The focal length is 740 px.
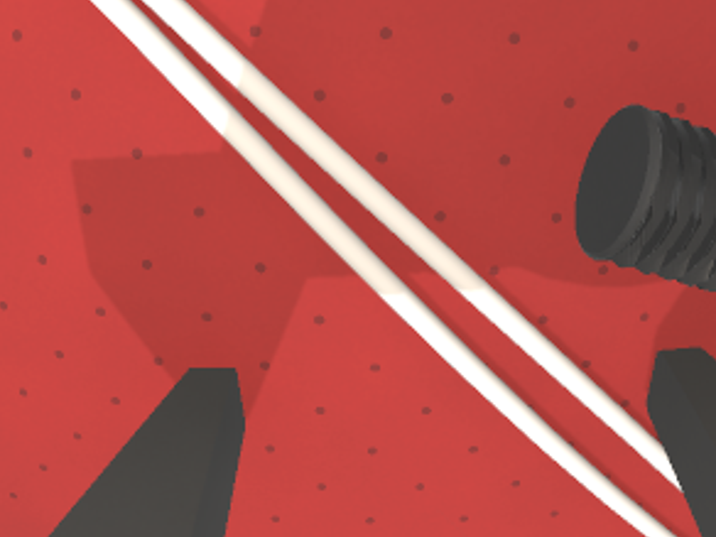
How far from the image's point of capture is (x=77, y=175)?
99mm

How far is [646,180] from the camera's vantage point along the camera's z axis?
7.5 centimetres

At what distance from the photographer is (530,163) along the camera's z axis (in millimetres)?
99

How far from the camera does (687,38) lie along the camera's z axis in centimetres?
9.1
